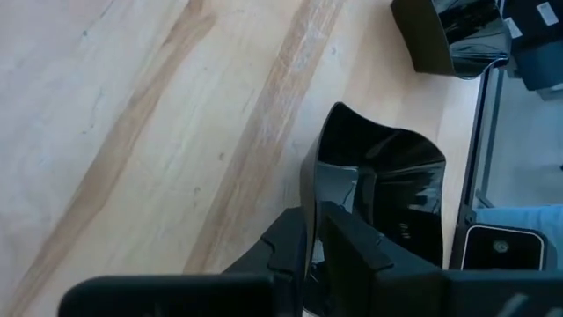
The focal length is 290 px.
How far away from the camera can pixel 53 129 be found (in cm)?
9.6

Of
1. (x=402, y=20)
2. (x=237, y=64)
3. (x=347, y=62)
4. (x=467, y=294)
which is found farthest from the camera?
(x=402, y=20)

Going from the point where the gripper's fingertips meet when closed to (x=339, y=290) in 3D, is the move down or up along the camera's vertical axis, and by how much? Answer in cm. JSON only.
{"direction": "down", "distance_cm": 1.9}

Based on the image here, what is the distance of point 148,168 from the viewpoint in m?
0.11

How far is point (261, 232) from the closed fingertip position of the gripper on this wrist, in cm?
3.3

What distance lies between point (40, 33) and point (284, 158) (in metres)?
0.10

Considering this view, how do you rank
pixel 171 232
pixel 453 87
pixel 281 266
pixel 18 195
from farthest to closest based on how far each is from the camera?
pixel 453 87
pixel 171 232
pixel 18 195
pixel 281 266

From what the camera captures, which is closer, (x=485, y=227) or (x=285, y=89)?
(x=285, y=89)

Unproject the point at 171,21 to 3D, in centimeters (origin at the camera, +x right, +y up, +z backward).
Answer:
(-4.7, 5.9, -12.0)

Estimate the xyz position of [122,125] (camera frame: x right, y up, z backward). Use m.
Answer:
(-0.061, 0.014, -0.107)

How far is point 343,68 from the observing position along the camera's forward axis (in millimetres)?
170

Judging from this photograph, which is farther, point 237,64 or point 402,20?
point 402,20

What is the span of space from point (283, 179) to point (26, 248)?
0.10m

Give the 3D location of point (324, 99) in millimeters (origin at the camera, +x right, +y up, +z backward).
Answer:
(23, 35, -160)

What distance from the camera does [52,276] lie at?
9.2 cm

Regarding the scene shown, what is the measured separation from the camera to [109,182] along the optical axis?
10.3cm

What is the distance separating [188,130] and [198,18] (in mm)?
51

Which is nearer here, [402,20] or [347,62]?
[347,62]

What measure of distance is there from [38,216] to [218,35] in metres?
0.10

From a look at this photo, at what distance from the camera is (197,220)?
118 mm

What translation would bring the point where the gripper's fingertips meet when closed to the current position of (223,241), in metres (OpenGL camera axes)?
(-0.036, -0.015, -0.013)

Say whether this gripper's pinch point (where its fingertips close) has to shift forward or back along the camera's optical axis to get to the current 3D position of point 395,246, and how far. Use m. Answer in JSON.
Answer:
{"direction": "back", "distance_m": 0.041}

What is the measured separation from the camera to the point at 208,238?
0.392ft

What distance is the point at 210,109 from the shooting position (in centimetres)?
12.5

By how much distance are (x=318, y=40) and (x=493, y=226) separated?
0.18 metres

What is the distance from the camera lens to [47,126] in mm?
95

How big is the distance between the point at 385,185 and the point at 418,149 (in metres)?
0.03
